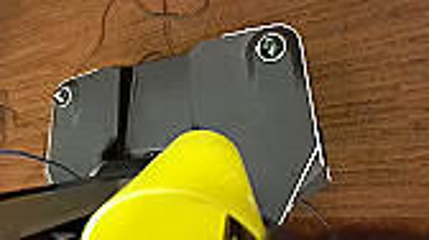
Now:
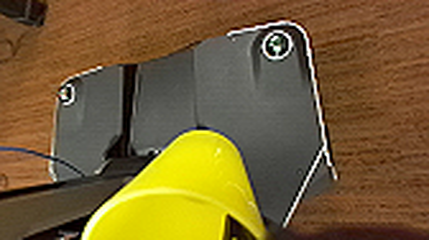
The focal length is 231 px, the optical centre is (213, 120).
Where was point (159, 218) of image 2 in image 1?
moved
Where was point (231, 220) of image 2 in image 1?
on the gripper
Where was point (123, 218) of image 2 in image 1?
on the gripper
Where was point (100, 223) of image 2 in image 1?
on the gripper
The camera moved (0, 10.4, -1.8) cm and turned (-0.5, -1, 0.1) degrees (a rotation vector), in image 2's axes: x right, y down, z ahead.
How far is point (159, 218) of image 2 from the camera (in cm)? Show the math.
In image 1: it moved, so can't triangulate
Depth by eye ≈ 13.6 cm
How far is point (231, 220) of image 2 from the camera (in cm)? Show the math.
In image 1: it moves with the camera, so can't triangulate
Depth by eye ≈ 10.2 cm
